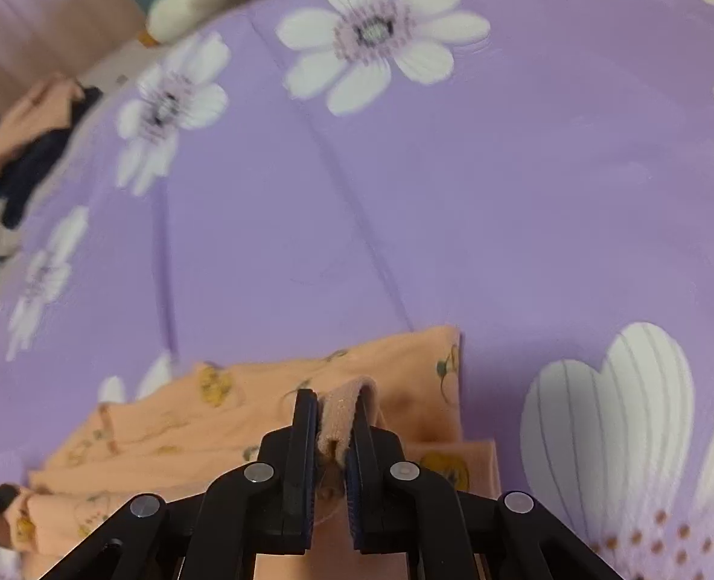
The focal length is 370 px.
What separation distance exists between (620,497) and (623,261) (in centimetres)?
11.0

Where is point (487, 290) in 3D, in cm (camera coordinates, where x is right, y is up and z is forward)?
(6.4, 0.0, 17.5)

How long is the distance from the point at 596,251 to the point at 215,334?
22.7 centimetres

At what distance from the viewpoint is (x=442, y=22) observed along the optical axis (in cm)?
31.1

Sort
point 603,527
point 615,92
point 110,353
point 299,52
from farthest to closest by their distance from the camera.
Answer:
point 299,52, point 110,353, point 615,92, point 603,527

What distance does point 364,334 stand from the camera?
0.615ft

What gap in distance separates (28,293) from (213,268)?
1.505ft

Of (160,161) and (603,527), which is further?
(160,161)

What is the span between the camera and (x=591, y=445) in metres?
0.122

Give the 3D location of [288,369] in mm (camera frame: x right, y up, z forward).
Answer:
(-35, -41, 186)

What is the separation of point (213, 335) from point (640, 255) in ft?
0.827

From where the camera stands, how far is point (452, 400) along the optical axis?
139mm

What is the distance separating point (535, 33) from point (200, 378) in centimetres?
39.9

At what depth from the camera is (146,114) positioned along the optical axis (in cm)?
42.9

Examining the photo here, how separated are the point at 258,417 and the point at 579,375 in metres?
0.154

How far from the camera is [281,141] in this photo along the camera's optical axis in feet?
0.997

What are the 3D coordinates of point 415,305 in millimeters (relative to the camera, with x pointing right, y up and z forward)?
(29, -8, 185)

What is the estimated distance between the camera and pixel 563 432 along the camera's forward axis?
0.426 feet

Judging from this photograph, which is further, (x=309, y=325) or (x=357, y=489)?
(x=309, y=325)

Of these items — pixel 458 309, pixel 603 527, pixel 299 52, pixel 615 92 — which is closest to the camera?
pixel 603 527

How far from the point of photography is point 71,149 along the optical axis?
0.499m

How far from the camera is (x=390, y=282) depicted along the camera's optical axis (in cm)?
19.8

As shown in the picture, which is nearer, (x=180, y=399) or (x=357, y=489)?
(x=357, y=489)
